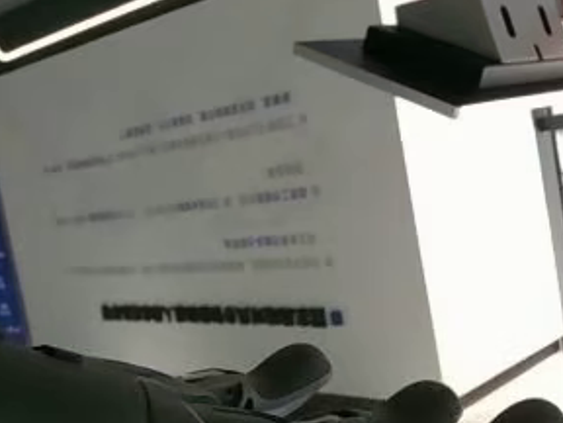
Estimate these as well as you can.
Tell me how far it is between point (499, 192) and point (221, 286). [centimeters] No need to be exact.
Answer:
about 130 centimeters
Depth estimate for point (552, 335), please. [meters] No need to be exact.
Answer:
about 3.68 meters
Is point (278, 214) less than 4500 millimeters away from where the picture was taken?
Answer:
yes
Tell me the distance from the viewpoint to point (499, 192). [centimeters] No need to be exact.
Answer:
about 349 centimeters
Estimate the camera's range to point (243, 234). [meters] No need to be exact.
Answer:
about 3.69 meters
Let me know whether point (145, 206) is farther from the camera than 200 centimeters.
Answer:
yes
